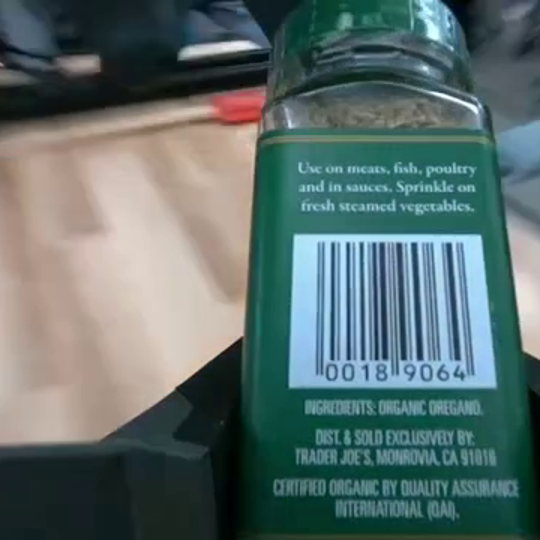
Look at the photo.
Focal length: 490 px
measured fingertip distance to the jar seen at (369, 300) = 4.0cm
